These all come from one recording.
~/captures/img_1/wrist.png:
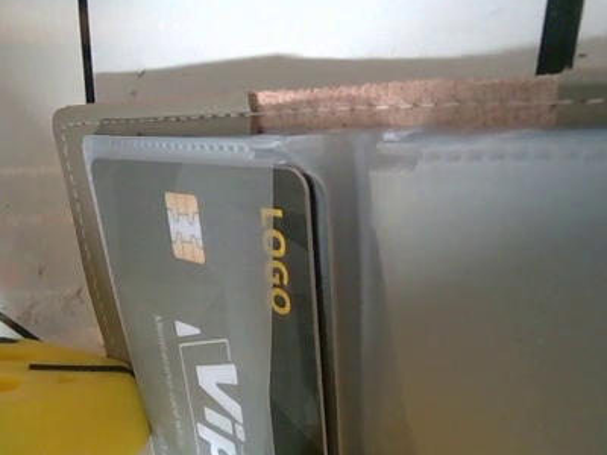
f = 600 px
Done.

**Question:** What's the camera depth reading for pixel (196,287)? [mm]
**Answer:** The camera is 99 millimetres from pixel (196,287).

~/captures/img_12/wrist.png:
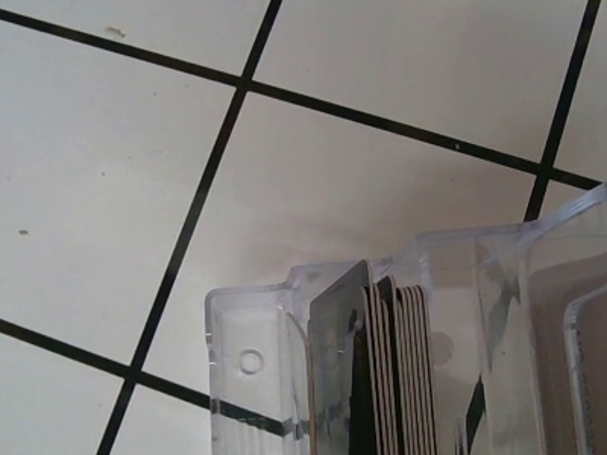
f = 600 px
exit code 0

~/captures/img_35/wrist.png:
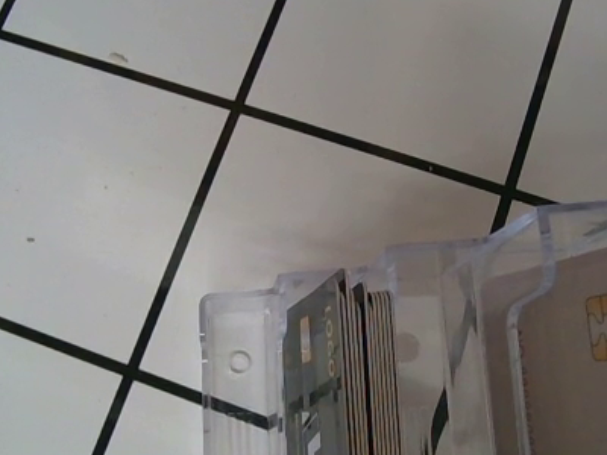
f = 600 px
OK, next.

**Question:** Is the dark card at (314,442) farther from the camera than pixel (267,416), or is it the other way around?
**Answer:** Pixel (267,416) is further.

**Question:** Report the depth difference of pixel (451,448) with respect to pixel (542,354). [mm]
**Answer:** That's about 76 millimetres.

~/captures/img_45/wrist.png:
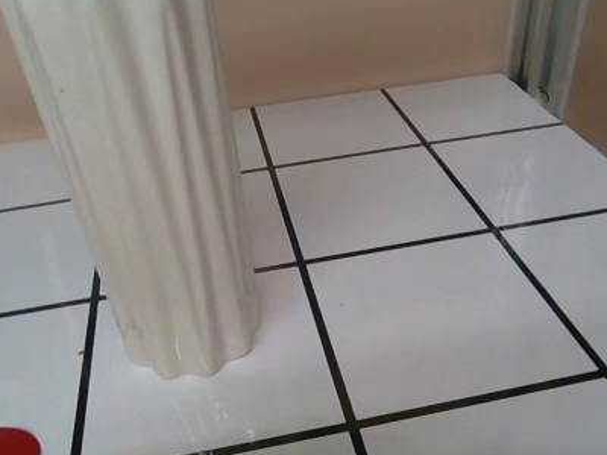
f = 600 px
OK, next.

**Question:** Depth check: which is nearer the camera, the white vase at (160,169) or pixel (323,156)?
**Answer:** The white vase at (160,169), it seems.

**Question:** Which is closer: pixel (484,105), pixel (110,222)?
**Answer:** I'd say pixel (110,222).

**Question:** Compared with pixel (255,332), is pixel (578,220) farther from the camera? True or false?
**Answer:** True

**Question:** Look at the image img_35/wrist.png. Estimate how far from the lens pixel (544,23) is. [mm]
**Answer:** Maybe 223 millimetres.

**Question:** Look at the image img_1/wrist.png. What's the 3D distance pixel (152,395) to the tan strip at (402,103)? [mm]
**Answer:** Around 79 millimetres.

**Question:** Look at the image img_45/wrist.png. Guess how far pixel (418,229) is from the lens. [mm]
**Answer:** About 312 millimetres from the camera.

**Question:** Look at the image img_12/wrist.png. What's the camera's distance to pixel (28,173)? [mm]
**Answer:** It's about 198 millimetres away.

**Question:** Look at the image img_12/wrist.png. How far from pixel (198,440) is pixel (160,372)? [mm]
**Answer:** About 23 millimetres.

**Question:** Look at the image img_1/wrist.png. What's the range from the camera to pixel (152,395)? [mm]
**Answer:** About 120 millimetres.

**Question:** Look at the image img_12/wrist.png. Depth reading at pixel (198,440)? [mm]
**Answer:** Looks like 171 millimetres.

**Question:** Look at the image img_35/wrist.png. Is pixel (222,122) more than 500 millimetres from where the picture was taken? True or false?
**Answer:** False

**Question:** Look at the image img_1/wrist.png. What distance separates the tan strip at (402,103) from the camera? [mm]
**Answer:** Estimated at 79 millimetres.

